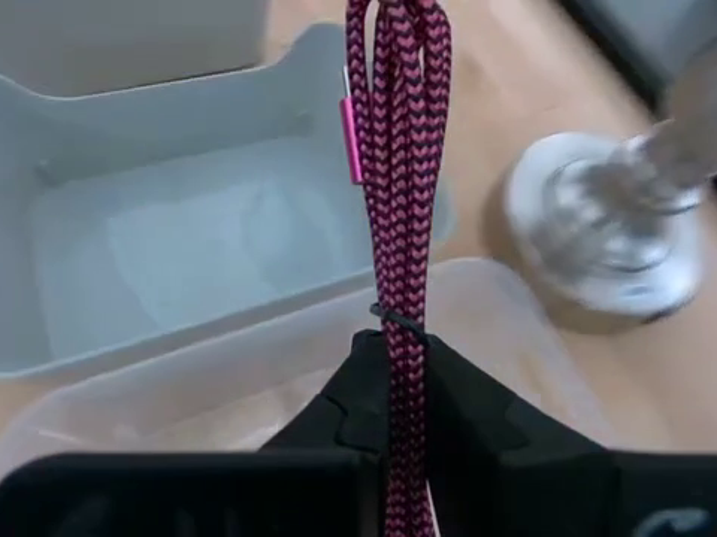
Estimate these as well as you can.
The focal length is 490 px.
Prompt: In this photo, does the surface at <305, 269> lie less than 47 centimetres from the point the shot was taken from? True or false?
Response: True

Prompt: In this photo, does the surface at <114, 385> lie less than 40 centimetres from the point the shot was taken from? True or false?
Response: True

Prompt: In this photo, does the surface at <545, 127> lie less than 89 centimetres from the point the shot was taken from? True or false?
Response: True

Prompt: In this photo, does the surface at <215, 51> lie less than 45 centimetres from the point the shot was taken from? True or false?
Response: True

